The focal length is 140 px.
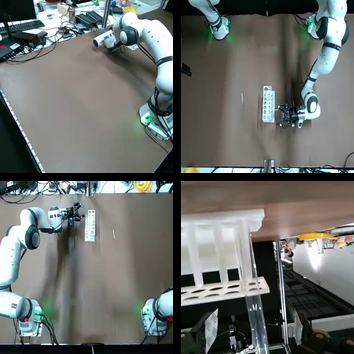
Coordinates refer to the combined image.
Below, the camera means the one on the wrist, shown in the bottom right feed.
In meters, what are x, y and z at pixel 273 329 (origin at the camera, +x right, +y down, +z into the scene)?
(0.067, 0.666, 1.493)

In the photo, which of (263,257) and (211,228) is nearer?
(211,228)

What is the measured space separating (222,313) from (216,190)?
1.486 metres

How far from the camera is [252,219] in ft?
0.487

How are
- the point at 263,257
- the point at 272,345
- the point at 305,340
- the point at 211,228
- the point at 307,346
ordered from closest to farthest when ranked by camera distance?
the point at 307,346 < the point at 305,340 < the point at 211,228 < the point at 263,257 < the point at 272,345

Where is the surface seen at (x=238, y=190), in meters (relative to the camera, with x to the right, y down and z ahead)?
(-0.019, -0.051, 0.093)

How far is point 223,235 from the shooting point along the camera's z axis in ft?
0.610

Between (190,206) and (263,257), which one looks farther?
(263,257)

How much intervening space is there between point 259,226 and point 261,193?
0.289 ft

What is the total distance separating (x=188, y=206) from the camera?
112 mm

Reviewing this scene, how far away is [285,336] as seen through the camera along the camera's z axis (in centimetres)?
147.6

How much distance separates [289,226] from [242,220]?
0.661 ft

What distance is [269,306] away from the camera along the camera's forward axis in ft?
4.813

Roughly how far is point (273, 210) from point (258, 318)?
0.130 m

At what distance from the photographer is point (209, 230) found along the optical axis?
0.171 m

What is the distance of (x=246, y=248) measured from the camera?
0.154 metres

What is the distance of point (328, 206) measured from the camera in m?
0.166
